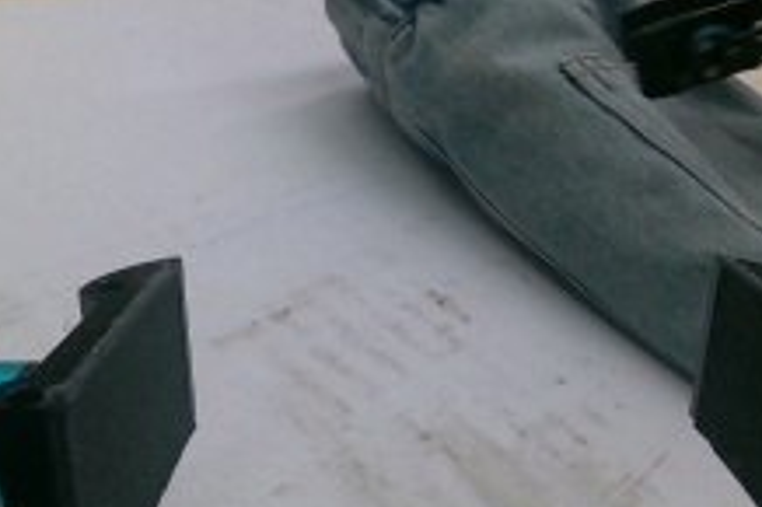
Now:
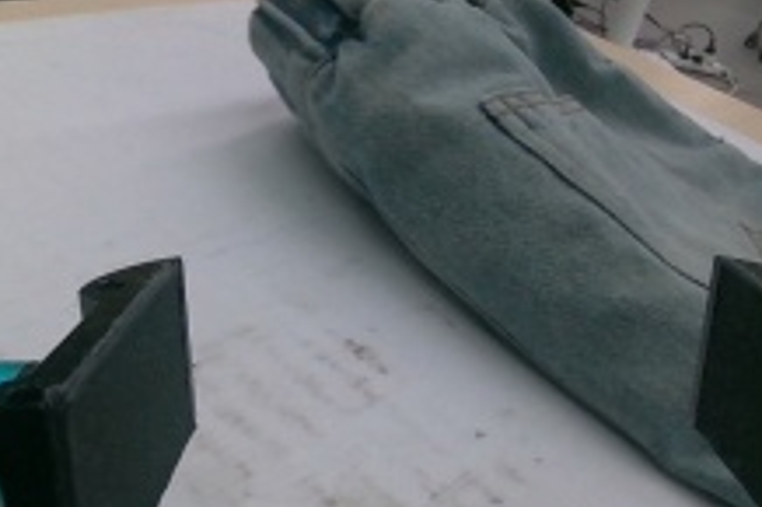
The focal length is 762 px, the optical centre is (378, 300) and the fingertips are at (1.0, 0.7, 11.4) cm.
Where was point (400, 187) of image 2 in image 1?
[479, 145]
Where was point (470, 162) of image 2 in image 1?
[548, 121]
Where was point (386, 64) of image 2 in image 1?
[466, 27]
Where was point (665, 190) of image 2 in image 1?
[733, 157]
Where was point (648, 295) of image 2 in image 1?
[728, 248]
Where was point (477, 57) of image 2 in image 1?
[552, 22]
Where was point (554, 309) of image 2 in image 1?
[632, 263]
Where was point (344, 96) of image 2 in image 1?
[424, 57]
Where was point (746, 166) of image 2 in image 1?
out of view
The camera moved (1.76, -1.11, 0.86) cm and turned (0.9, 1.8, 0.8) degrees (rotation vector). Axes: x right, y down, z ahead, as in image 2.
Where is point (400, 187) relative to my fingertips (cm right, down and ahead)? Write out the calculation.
In image 1: (479, 145)
Lens distortion: small
With the camera's turn undone = (479, 145) rotated by (-0.9, -1.8, -0.8) degrees = (452, 157)
Parallax in x = 452 - 400 = 52 px
Pixels from centre = 452 - 378 = 74 px
Depth = (focal length × move right - pixels from centre × move ahead) / parallax = (762 × 1.76 - 74 × 0.86) / 52 = (1341.12 - 63.64) / 52 = 1277.48 / 52 = 24.6 cm
Right of the camera = (x - centre x) × depth / focal length = (400 - 378) × 24.6 / 762 = 0.7 cm
Down from the camera = (y - centre y) × depth / focal length = (187 - 300) × 24.6 / 762 = -3.6 cm
Offset = (right, down, depth) - fingertips = (0.7, -3.6, 24.6) - (1.0, 0.7, 11.4) = (-0.3, -4.3, 13.2) cm
Between the fingers? no
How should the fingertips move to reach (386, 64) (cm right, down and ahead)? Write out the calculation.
In image 1: (466, 27)
Lens distortion: small
With the camera's turn undone = (466, 27) rotated by (-0.9, -1.8, -0.8) degrees = (438, 40)
Parallax in x = 438 - 386 = 52 px
Pixels from centre = 438 - 378 = 60 px
Depth = (focal length × move right - pixels from centre × move ahead) / parallax = (762 × 1.76 - 60 × 0.86) / 52 = (1341.12 - 51.6) / 52 = 1289.52 / 52 = 24.8 cm
Right of the camera = (x - centre x) × depth / focal length = (386 - 378) × 24.8 / 762 = 0.3 cm
Down from the camera = (y - centre y) × depth / focal length = (64 - 300) × 24.8 / 762 = -7.7 cm
Offset = (right, down, depth) - fingertips = (0.3, -7.7, 24.8) - (1.0, 0.7, 11.4) = (-0.7, -8.4, 13.4) cm
Between the fingers? no
